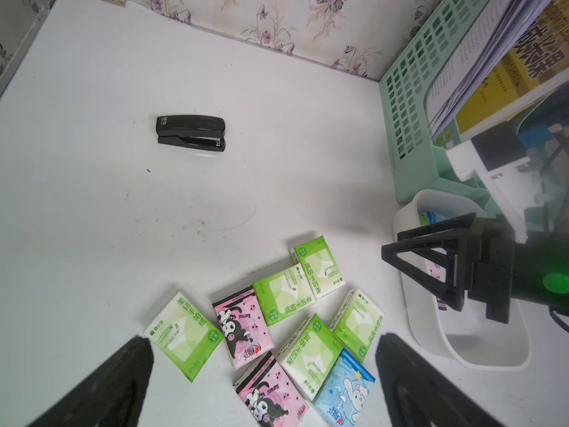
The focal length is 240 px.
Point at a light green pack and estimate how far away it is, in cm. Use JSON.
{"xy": [181, 331], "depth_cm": 26.6}
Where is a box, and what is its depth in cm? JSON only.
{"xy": [309, 353], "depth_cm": 29.1}
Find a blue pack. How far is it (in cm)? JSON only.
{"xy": [340, 399], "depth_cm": 28.1}
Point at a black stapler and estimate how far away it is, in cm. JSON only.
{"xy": [197, 132], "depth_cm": 36.2}
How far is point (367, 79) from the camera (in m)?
0.63
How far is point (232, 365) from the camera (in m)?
0.29
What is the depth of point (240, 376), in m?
0.29
